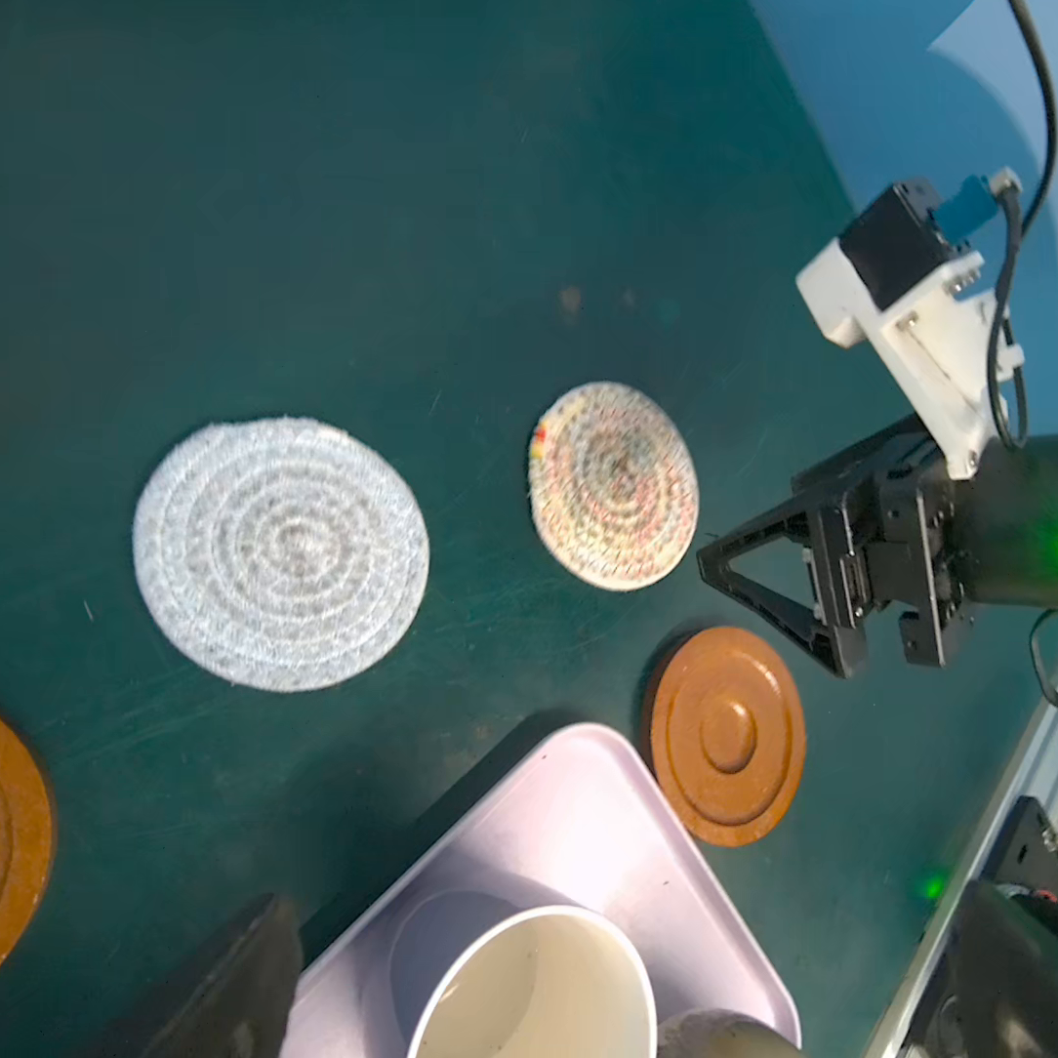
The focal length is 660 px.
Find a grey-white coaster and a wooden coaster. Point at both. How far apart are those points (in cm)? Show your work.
Grey-white coaster: at (278, 524), depth ≈ 26.6 cm
Wooden coaster: at (727, 736), depth ≈ 36.4 cm
Difference across the image ≈ 22.6 cm
Depth difference = 36.4 - 26.6 = 9.8 cm
Straight-line distance = √(difference across the image² + depth difference²) = √(22.6² + 9.8²) = 24.6 cm
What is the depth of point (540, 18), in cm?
38.8
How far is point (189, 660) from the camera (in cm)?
24.7
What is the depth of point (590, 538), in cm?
33.9
